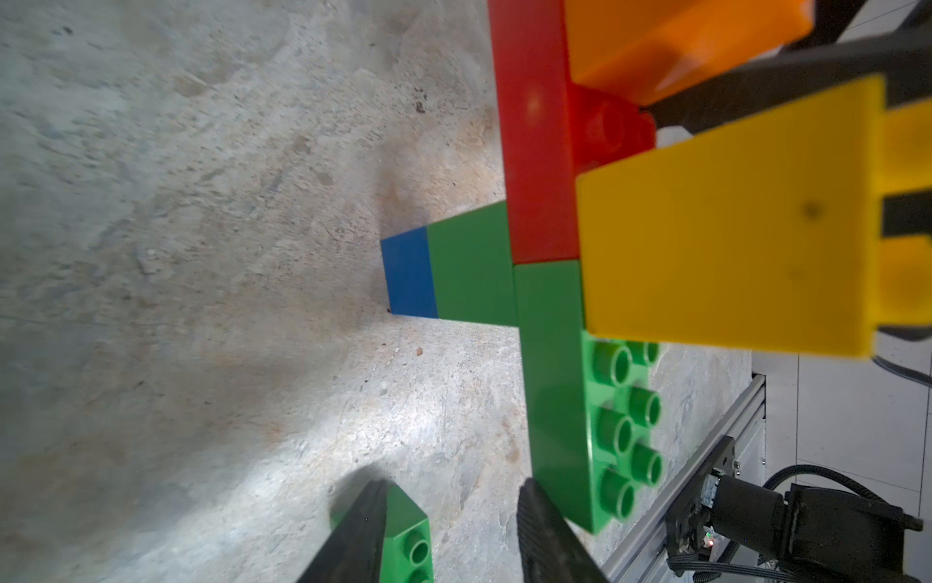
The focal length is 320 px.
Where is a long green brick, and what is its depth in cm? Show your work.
Position in the image: (593, 407)
Edge pixels: (527, 401), (648, 390)
Size in pixels = √((648 − 527)² + (401 − 390)²) = 121 px
True size ≈ 2.9 cm
Distance from the camera = focal length × true size / size in pixels = 320 × 2.9 / 121 = 7.7 cm
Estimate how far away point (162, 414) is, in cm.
10.1
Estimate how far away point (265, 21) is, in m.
0.113
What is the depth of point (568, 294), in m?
0.070
